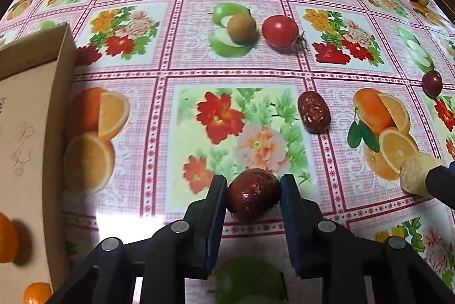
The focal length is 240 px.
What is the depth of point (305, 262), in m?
0.065
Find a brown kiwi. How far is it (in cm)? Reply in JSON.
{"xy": [240, 26], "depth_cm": 19.7}
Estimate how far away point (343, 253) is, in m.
0.063
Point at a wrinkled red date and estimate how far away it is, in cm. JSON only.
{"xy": [313, 112], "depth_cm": 16.1}
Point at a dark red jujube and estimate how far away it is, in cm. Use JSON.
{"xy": [252, 194], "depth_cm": 10.5}
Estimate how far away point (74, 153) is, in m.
0.135
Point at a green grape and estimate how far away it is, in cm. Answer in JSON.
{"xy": [422, 0], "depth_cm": 34.1}
